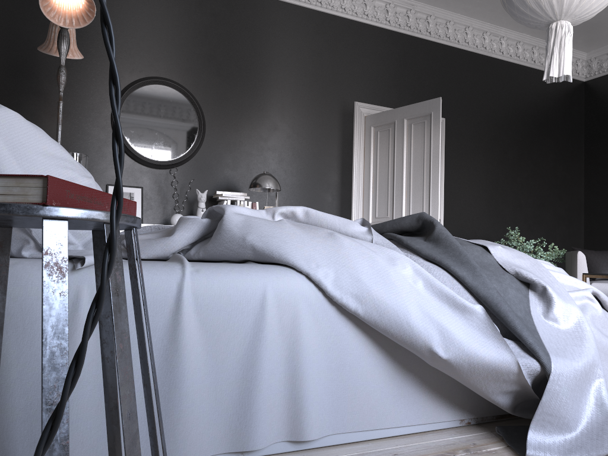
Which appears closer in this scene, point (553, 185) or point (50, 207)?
point (50, 207)

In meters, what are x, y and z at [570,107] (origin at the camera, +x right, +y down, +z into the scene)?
(4.08, -2.01, 8.06)

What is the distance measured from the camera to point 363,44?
6.40m

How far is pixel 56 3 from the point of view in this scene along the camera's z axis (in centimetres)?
329

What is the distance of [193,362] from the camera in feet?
4.90

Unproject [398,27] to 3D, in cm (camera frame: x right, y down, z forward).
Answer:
(118, -265, 662)

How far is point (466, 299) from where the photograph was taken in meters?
1.82

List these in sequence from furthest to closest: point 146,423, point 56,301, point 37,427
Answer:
point 146,423, point 37,427, point 56,301

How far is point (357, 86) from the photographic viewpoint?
6353 millimetres

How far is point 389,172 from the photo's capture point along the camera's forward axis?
6068 mm

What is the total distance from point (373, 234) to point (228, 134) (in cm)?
393

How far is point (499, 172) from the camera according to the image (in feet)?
24.1

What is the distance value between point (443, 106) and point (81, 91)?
4.42 meters

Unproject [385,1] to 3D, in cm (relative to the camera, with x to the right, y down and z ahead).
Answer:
(100, -291, 647)

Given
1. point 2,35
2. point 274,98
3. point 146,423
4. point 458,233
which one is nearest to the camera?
point 146,423

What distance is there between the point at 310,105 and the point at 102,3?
5928 mm

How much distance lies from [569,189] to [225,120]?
5.46 meters

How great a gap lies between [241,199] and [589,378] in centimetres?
398

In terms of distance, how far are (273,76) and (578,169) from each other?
16.8 feet

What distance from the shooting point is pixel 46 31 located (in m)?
4.85

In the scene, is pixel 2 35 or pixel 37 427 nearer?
pixel 37 427

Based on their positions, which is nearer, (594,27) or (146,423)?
(146,423)

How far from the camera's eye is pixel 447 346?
1673 millimetres
